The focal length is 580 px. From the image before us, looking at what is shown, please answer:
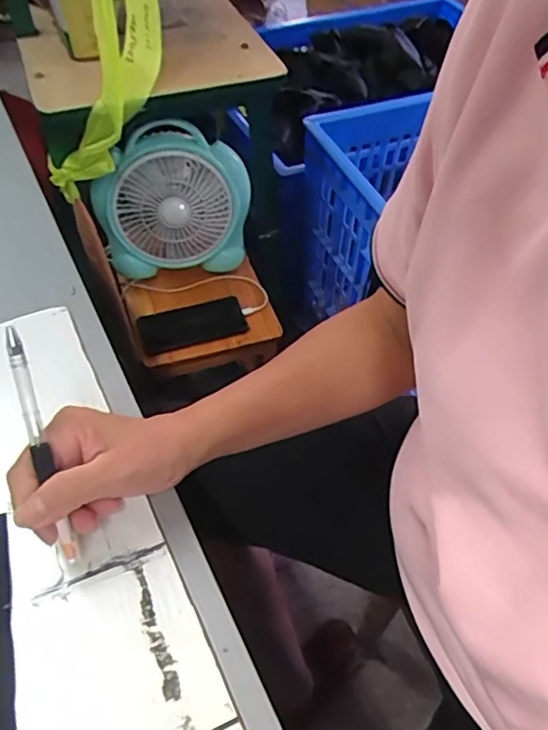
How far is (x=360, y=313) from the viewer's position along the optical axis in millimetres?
463

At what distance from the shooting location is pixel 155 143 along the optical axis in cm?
85.4

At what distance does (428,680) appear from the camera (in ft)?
3.336

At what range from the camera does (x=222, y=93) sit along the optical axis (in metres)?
0.818

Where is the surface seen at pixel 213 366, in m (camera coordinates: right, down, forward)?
(-0.096, 0.003, 0.920)

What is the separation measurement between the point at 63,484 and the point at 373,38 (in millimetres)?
1460

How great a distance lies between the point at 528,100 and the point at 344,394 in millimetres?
258

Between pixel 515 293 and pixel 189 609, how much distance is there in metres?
0.266

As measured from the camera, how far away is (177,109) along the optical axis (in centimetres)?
79.8

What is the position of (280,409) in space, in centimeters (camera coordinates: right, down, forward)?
(0.5, 3.3, 42.9)

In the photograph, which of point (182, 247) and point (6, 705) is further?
point (182, 247)

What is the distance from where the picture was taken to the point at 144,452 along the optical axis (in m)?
0.363

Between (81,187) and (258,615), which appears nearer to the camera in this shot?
(258,615)

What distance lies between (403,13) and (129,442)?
1494 mm

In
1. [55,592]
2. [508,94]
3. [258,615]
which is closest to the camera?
[508,94]

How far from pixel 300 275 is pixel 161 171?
0.390m

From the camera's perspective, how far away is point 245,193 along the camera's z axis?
3.049 ft

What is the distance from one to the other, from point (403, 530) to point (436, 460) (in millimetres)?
124

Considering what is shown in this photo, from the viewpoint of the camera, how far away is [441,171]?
262mm

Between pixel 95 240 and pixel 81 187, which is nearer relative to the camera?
pixel 95 240

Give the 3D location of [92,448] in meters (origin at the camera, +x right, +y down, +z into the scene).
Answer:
(-0.111, 0.051, 0.355)

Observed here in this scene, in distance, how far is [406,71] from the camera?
4.834 feet

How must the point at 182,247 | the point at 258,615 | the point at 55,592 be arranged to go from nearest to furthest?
the point at 55,592 → the point at 258,615 → the point at 182,247
